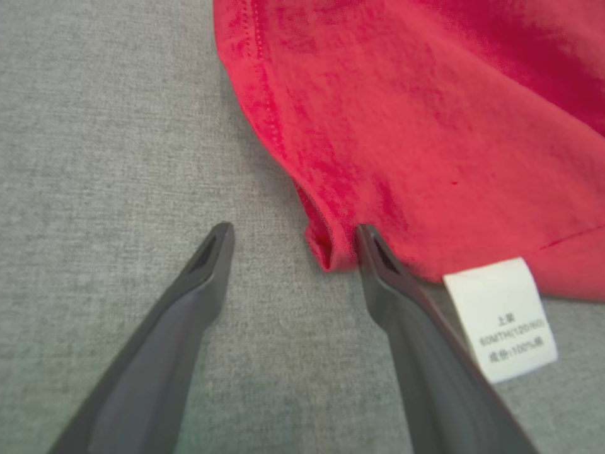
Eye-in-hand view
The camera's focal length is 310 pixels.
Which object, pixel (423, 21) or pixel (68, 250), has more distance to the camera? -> pixel (423, 21)
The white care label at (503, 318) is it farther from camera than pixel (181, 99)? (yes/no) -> no
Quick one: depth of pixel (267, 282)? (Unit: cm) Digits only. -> 9.4
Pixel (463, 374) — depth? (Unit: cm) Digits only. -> 6.1
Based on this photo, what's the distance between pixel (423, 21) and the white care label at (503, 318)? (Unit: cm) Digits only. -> 10.5
